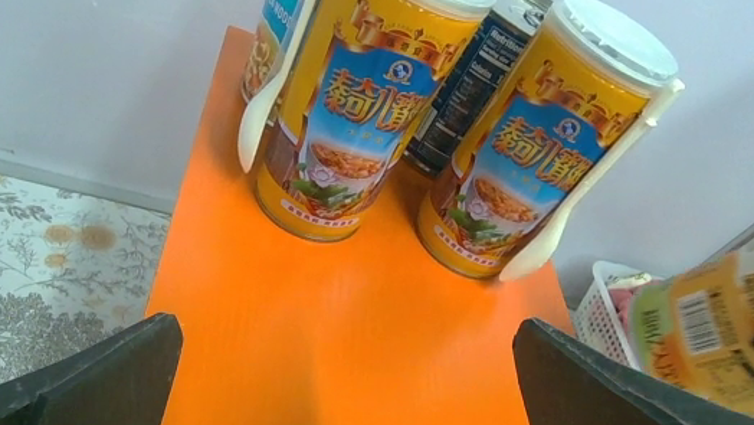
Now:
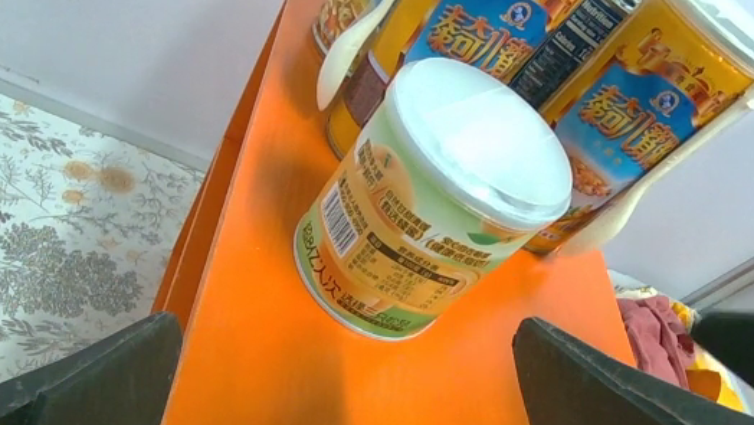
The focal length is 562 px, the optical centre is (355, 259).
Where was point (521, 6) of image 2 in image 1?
[401, 64]
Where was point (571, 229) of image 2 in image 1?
[509, 254]
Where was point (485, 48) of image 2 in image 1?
[377, 105]
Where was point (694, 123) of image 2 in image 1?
[601, 144]
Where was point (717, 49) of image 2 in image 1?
[605, 76]
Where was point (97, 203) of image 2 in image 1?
[80, 264]
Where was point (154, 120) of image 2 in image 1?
[129, 174]
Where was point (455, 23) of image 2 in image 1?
[344, 86]
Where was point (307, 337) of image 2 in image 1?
[234, 407]
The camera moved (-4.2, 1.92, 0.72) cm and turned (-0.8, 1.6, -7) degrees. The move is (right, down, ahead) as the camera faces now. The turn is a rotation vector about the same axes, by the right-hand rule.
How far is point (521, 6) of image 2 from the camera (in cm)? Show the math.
In image 1: (401, 64)
Lens distortion: small
Without the rotation = (401, 64) rotated by (0.8, -1.6, 7) degrees = (409, 62)
Disparity in x = 409 − 521 = -112 px
Pixels from centre = 409 − 355 = 54 px
Depth = (focal length × move right − pixels from centre × move ahead) ÷ disparity = (562 × (-4.2) − 54 × 0.72) ÷ (-112) = (-2360.4 − 38.88) ÷ (-112) = -2399.28 ÷ (-112) = 21.4 cm
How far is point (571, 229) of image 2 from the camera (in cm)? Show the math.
In image 1: (509, 254)
Lens distortion: small
Without the rotation = (509, 254) rotated by (0.8, -1.6, 7) degrees = (492, 264)
Disparity in x = 492 − 571 = -79 px
Pixels from centre = 492 − 355 = 137 px
Depth = (focal length × move right − pixels from centre × move ahead) ÷ disparity = (562 × (-4.2) − 137 × 0.72) ÷ (-79) = (-2360.4 − 98.64) ÷ (-79) = -2459.04 ÷ (-79) = 31.1 cm
